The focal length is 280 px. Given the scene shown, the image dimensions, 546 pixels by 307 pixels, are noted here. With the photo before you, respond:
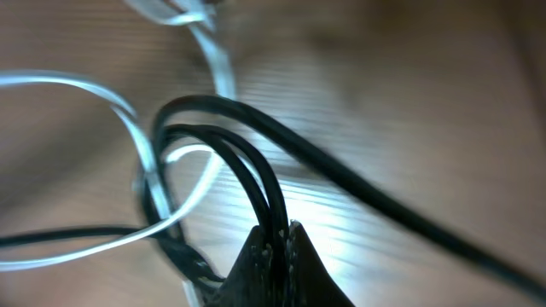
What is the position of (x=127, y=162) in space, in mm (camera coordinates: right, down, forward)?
(-100, 7, 193)

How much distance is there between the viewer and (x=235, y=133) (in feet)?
0.547

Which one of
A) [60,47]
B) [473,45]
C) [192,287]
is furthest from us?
[192,287]

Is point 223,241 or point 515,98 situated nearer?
point 515,98

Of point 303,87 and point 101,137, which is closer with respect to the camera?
point 303,87

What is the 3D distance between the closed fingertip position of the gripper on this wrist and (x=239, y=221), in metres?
0.099

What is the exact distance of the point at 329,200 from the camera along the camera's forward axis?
0.563ft

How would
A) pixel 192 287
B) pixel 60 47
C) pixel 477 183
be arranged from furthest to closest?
pixel 192 287 → pixel 60 47 → pixel 477 183

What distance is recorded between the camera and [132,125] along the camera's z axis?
18.2 centimetres

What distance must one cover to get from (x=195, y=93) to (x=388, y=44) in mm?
108

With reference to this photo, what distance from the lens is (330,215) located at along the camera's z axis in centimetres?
17.5

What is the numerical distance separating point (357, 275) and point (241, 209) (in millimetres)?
90

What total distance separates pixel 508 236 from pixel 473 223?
0.79 inches

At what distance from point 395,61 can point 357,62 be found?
0.019m

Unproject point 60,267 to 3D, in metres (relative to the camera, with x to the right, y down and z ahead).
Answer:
(-0.191, 0.105, 0.249)

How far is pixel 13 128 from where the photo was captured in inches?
8.00

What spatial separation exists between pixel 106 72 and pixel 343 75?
0.472 feet

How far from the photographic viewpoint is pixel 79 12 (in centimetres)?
16.2

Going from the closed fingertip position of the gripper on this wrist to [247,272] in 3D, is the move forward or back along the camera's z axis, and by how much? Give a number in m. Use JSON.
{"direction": "back", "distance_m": 0.030}

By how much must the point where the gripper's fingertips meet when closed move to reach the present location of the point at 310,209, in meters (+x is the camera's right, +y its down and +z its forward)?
(0.026, 0.001, 0.082)

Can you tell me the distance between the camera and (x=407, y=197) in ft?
0.527

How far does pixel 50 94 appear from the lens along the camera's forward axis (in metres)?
0.186

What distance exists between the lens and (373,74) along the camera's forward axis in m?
0.142

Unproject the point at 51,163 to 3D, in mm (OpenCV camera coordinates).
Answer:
(-166, 8, 208)

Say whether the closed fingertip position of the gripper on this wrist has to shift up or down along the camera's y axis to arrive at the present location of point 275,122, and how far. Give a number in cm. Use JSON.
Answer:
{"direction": "up", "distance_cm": 5.2}

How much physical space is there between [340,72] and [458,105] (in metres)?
0.061

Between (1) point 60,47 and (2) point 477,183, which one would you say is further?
(1) point 60,47
